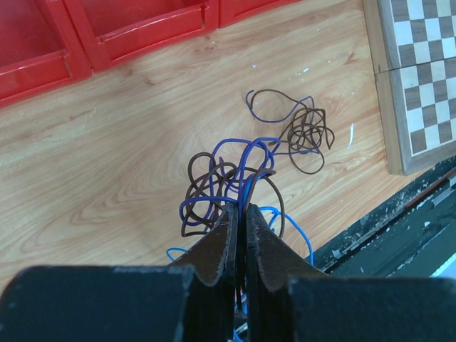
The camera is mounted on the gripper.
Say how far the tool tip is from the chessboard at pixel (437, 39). 450 millimetres
